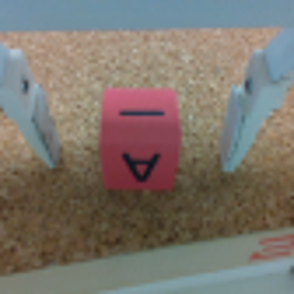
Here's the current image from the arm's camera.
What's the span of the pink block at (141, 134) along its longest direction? 4.5 centimetres
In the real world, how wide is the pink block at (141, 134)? 3.2 centimetres
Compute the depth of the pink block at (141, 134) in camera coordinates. 15.1 centimetres
